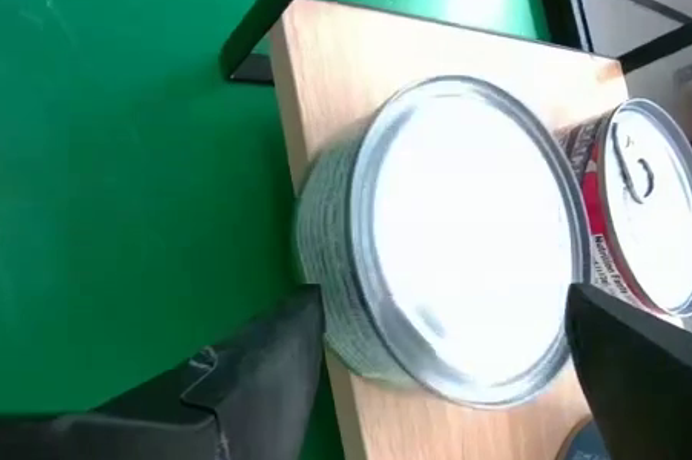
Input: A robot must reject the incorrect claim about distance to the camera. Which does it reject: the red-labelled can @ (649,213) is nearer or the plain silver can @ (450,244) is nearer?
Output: the red-labelled can is nearer
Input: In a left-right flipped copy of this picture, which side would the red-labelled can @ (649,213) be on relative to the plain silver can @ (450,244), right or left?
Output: left
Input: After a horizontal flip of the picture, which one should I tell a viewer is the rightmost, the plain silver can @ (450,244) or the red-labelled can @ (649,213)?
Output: the plain silver can
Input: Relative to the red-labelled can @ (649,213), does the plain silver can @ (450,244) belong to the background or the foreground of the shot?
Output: the foreground
